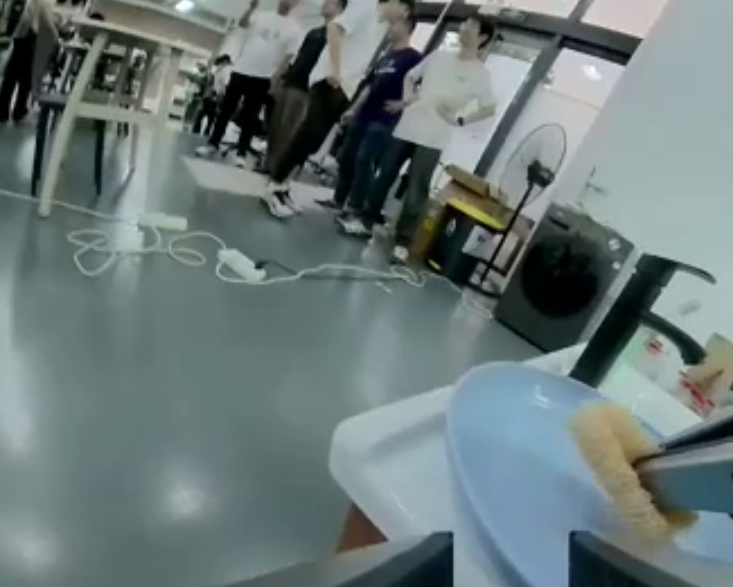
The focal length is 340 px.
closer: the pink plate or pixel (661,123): not visible
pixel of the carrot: carrot not found
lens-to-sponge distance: 0.4 feet
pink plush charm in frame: 0
